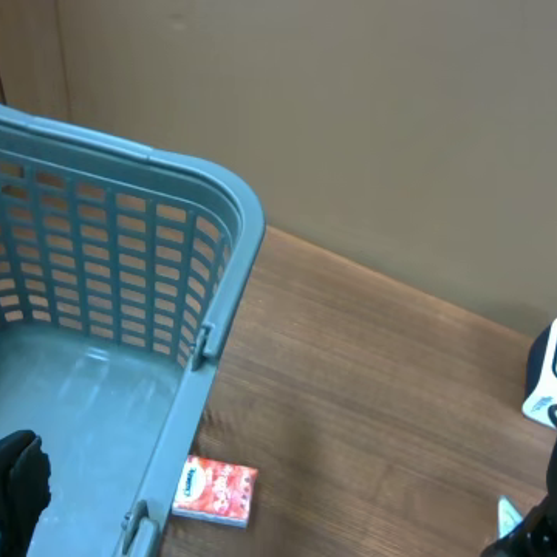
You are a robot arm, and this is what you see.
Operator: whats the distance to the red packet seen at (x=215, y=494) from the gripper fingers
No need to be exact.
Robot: About 17 inches
